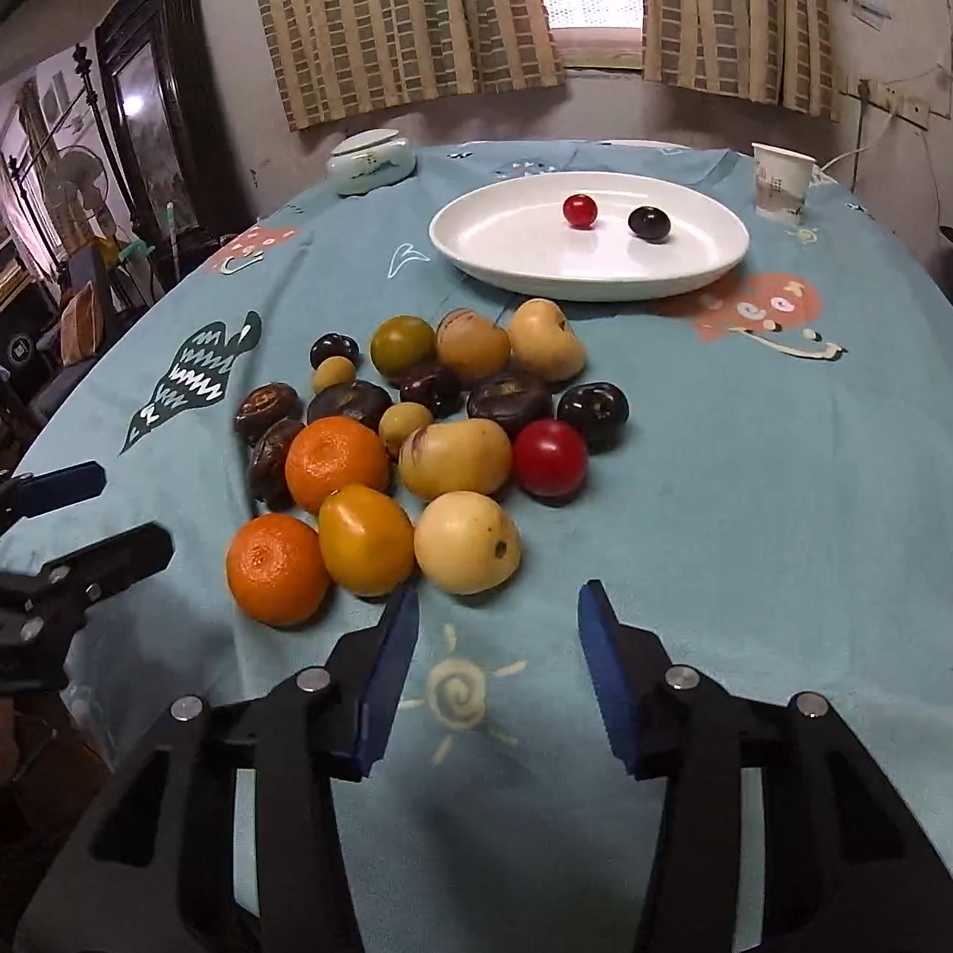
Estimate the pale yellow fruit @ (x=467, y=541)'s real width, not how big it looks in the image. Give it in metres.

Somewhere near 0.036 metres.

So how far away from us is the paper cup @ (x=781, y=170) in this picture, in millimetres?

Its depth is about 306 millimetres.

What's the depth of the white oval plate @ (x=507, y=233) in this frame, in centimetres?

It's about 35.4 centimetres away.

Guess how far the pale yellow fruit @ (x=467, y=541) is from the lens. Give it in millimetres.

About 148 millimetres from the camera.

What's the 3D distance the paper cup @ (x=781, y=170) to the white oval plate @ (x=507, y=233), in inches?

Looks like 11.7 inches.

